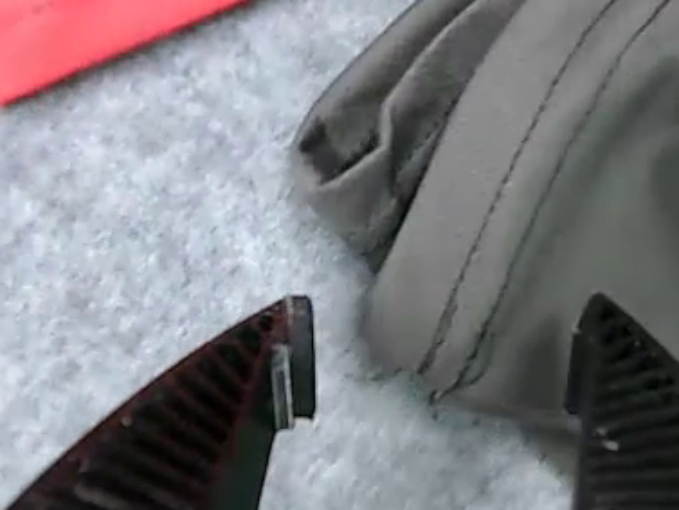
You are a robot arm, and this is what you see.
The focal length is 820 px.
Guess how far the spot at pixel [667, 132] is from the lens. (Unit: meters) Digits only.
0.135
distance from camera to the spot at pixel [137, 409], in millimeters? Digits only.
104
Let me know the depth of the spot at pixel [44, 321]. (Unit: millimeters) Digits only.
148
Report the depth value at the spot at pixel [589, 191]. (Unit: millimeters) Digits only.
135
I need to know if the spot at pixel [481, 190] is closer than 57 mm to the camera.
No
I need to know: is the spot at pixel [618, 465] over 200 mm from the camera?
No
